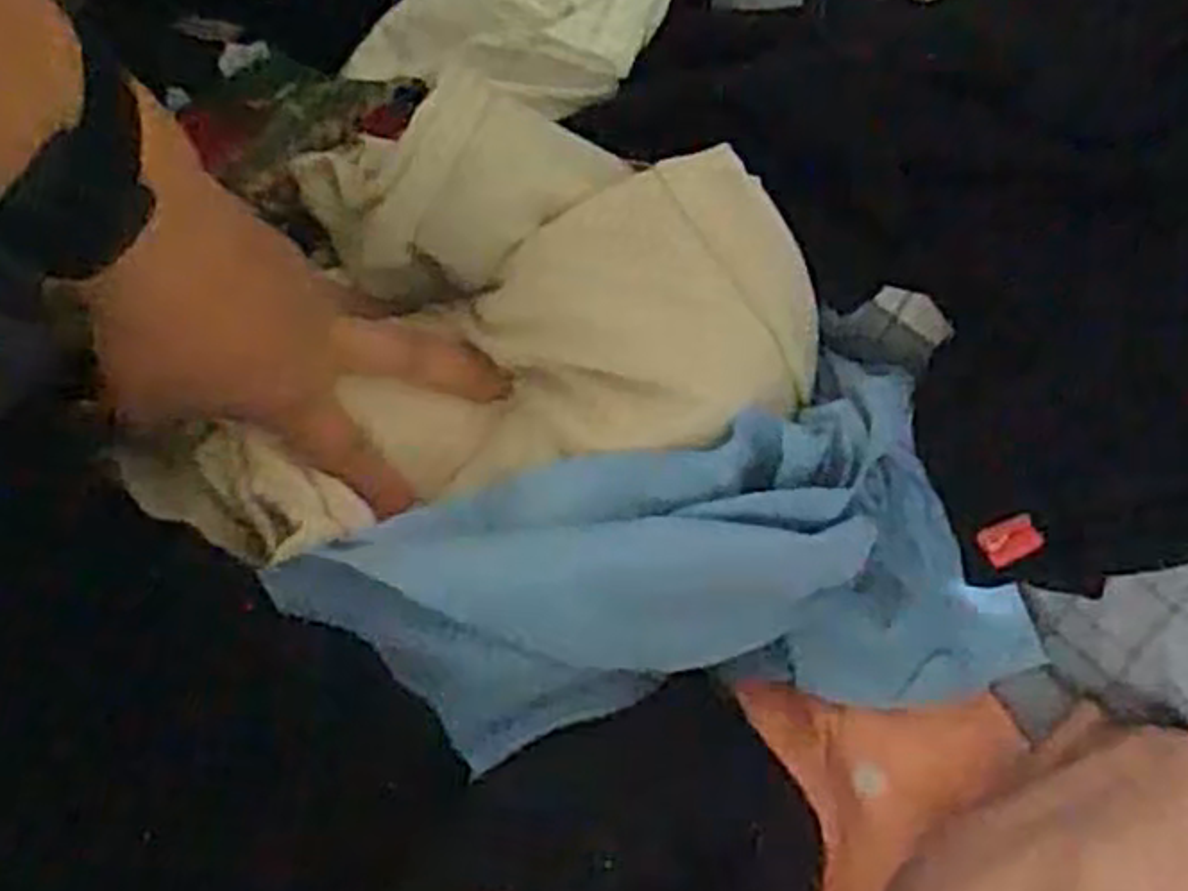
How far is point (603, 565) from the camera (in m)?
0.42
